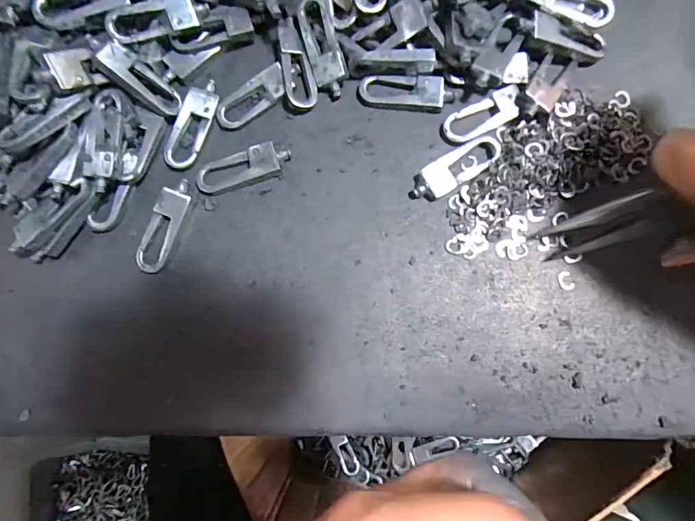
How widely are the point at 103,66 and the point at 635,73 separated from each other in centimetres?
23.7

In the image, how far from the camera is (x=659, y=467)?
0.840ft

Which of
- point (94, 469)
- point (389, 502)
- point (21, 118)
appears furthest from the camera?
point (94, 469)

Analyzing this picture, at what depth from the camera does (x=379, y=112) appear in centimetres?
19.9

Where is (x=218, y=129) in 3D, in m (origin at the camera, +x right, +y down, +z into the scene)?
(-0.060, -0.061, 0.198)

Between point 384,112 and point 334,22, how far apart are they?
0.148 ft

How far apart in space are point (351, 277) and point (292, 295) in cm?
2.8

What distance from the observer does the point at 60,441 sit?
2.380ft

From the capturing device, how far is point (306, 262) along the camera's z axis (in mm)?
191

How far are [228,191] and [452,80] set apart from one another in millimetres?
115

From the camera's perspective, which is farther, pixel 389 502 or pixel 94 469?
pixel 94 469

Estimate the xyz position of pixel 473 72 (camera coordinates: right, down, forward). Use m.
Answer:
(0.056, -0.083, 0.188)

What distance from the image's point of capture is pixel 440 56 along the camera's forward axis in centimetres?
19.1

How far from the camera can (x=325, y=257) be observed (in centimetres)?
19.1

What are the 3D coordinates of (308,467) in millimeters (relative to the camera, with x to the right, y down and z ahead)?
(-34, 183, 375)

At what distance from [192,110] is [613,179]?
19.3 centimetres

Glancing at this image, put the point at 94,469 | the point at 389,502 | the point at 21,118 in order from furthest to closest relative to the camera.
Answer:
the point at 94,469, the point at 21,118, the point at 389,502

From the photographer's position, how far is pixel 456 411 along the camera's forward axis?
7.15 inches

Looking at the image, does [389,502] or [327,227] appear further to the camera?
[327,227]

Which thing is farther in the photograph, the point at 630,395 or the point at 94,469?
the point at 94,469

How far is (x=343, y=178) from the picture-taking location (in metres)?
0.195

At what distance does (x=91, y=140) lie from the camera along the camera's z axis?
186 millimetres
